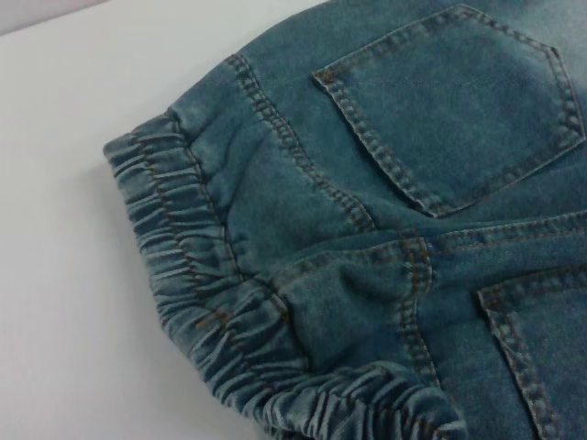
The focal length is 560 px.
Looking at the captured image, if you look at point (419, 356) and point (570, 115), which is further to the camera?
point (570, 115)

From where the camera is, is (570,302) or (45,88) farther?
(45,88)

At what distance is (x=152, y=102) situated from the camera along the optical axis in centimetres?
32.6

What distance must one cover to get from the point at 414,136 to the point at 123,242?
0.543 feet

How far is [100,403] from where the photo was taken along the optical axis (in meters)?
0.254

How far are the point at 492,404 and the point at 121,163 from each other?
0.682 feet

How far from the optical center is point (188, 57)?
339mm

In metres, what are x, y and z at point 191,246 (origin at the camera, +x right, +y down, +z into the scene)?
(-0.047, 0.011, 0.274)

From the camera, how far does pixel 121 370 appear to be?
0.855 feet

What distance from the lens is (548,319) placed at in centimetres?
26.0

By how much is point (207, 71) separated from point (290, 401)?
199 mm

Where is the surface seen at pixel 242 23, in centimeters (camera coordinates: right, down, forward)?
(-2.8, -12.5, 35.1)

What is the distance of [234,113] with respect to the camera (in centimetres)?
30.4

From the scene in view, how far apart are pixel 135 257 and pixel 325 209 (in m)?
0.100

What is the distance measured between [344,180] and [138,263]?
0.114 m

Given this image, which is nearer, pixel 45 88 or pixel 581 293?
pixel 581 293

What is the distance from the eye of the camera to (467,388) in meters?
0.247

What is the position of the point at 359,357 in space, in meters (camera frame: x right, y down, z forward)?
(0.032, 0.059, 0.248)

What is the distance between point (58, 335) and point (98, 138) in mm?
112

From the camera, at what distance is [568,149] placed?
30.0 cm

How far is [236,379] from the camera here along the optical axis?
241mm
